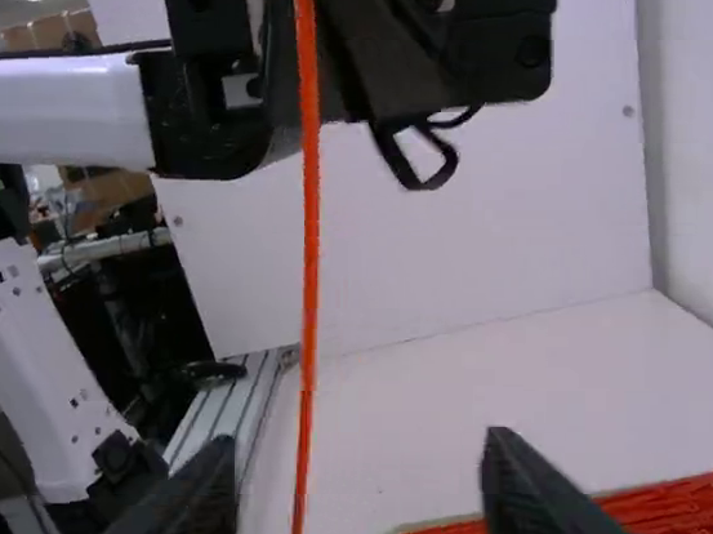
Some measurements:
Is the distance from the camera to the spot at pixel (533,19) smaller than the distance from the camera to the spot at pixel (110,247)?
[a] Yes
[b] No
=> a
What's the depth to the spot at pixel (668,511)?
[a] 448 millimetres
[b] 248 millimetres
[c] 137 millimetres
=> a
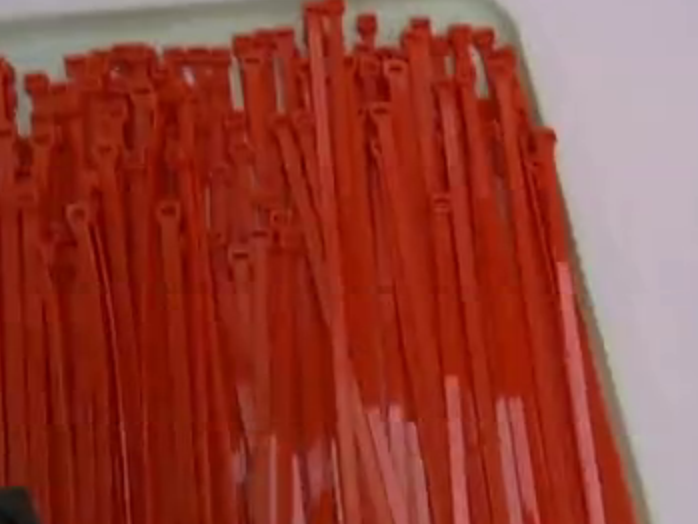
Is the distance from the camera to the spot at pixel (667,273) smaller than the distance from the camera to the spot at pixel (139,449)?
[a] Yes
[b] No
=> b
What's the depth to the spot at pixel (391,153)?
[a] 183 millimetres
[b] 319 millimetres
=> b
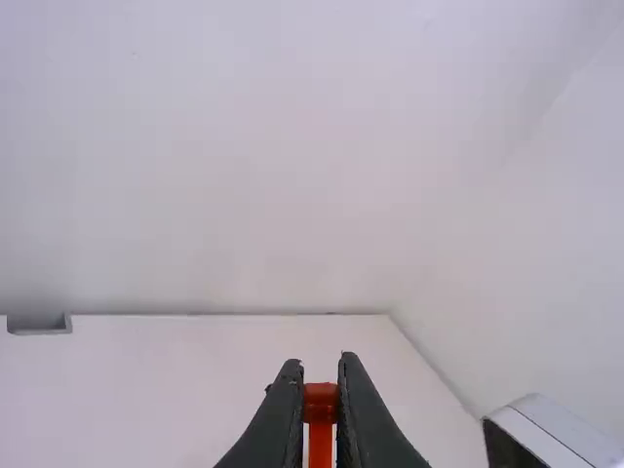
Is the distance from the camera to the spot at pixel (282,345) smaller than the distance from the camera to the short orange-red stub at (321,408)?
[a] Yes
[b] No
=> b
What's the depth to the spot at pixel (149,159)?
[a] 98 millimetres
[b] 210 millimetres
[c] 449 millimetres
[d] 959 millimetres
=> c
